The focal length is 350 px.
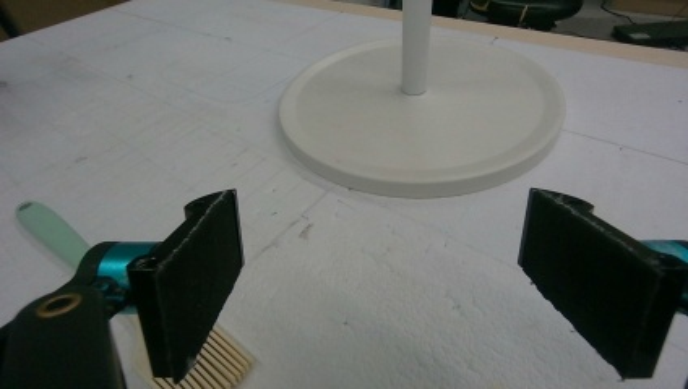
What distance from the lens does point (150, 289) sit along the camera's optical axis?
6.4 cm

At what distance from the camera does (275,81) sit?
0.33 meters

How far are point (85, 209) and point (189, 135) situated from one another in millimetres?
88

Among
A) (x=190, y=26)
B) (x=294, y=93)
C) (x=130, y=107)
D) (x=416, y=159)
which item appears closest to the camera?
(x=416, y=159)

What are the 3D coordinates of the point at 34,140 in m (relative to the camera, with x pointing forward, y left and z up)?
(0.296, 0.261, 0.046)

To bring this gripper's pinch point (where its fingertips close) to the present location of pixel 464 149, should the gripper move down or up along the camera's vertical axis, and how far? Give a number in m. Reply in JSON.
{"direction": "up", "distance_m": 0.033}

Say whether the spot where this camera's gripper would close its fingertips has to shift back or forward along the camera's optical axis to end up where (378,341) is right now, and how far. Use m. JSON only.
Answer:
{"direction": "forward", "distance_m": 0.033}

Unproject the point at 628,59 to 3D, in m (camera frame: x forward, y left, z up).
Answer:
(0.293, -0.239, 0.113)

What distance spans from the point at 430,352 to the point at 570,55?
0.30 meters

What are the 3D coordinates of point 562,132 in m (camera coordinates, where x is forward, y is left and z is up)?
(0.232, -0.145, 0.041)

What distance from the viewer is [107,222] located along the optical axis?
0.21 meters

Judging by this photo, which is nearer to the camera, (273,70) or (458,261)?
(458,261)

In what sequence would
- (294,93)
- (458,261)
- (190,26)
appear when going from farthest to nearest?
(190,26), (294,93), (458,261)

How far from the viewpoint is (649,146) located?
0.21m

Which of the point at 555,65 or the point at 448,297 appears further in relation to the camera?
the point at 555,65

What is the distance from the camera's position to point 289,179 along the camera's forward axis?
225 millimetres

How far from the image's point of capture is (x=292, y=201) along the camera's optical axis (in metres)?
0.21

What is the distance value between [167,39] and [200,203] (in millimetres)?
451

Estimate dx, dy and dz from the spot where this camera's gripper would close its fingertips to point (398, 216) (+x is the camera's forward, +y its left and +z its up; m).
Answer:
(0.080, -0.021, -0.006)

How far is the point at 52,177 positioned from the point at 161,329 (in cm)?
26.1

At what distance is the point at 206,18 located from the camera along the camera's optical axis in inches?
19.48

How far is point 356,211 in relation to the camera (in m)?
0.20

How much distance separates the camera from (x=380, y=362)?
13.9cm

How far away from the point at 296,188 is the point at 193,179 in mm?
73

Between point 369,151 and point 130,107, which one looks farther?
point 130,107

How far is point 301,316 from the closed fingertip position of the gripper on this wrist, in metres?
0.07

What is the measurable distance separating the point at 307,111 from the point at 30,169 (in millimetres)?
215
